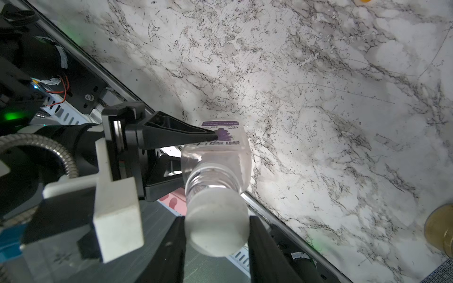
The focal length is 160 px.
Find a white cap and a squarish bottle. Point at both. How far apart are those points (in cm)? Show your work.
White cap: pixel (216, 222), depth ≈ 8.5 cm
Squarish bottle: pixel (211, 201), depth ≈ 8.6 cm
Difference across the image ≈ 1.0 cm
Depth difference = 8.6 - 8.5 = 0.1 cm
Distance = √(difference across the image² + depth difference²) = √(1.0² + 0.1²) = 1.0 cm
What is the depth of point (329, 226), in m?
0.333
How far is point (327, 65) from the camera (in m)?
0.280
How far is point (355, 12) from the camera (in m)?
0.266
